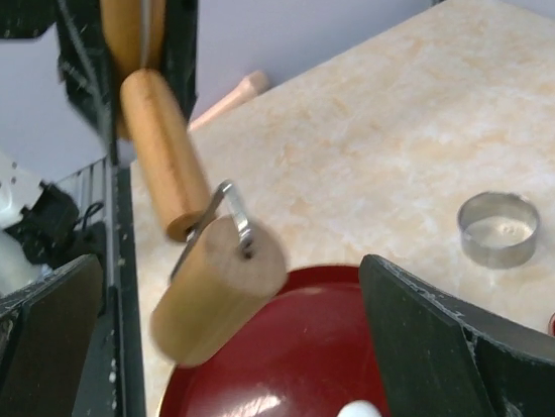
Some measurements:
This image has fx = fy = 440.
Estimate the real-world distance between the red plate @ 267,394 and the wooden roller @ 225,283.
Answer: Estimated: 12.9 inches.
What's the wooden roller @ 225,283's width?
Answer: Approximately 1.1 inches.
